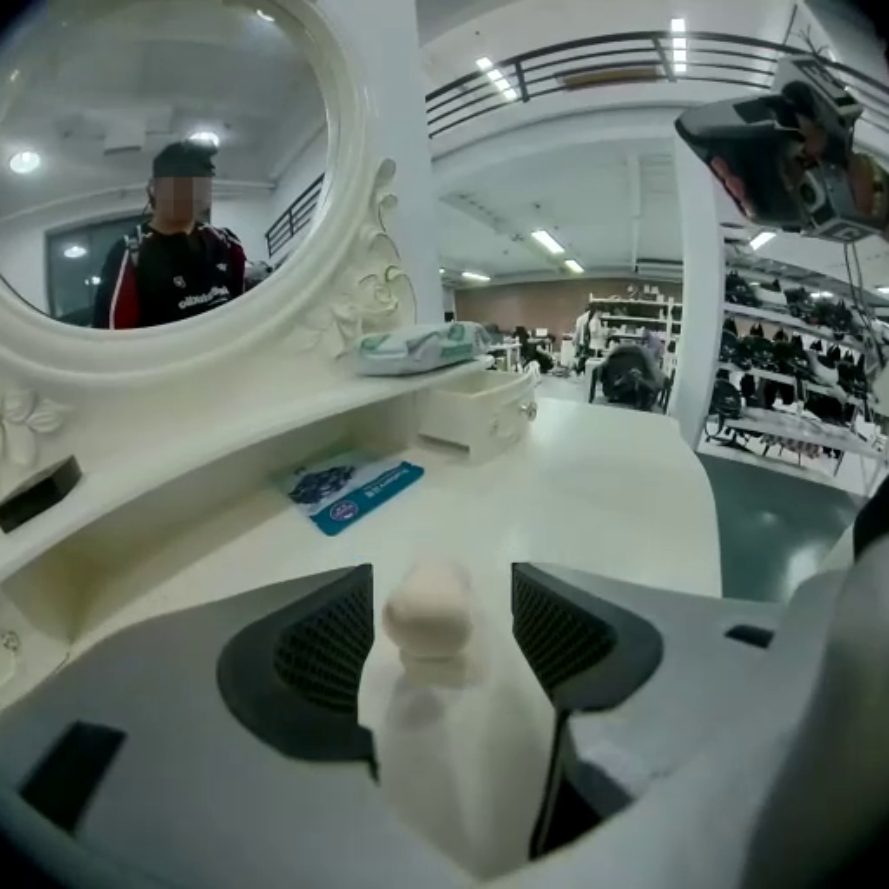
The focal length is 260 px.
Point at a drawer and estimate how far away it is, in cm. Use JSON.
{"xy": [481, 412], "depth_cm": 25.8}
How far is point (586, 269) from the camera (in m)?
4.357
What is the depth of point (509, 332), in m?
5.004
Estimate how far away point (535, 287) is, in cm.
466.6
